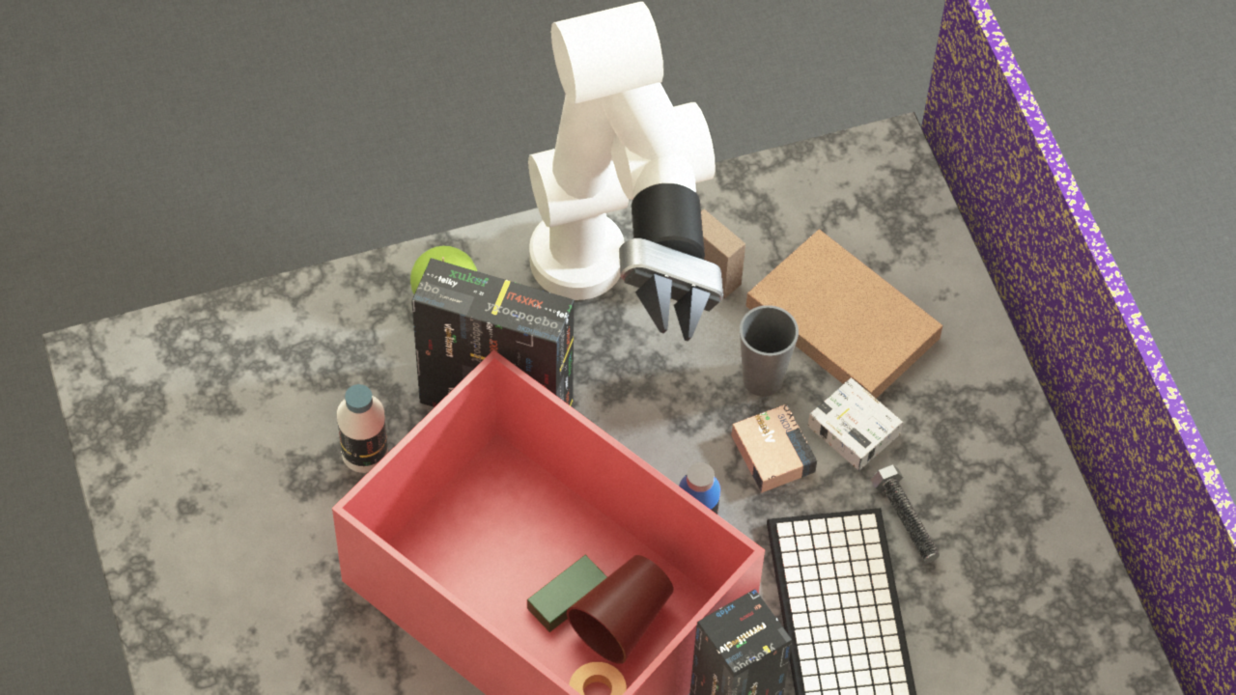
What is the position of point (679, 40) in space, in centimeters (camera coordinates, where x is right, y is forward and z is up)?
(9.7, 447.3, 48.4)

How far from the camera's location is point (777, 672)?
9.718 feet

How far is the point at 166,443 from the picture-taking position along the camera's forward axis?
324.6cm

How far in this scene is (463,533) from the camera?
3190 mm

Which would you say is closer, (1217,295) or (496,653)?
(496,653)

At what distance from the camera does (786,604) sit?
10.299 ft

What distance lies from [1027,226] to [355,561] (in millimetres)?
865

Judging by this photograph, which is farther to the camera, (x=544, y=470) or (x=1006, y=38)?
(x=1006, y=38)

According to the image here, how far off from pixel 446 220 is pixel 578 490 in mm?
1153

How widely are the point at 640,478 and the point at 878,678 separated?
0.339 m

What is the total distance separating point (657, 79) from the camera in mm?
2895

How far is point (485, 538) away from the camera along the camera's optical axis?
3.187 metres

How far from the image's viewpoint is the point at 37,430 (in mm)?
4083

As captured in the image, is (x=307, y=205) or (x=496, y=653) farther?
(x=307, y=205)

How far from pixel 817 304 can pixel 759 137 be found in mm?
1087

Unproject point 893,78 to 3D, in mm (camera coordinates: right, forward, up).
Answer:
(431, 4442, 420)

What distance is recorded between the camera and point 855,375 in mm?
3276
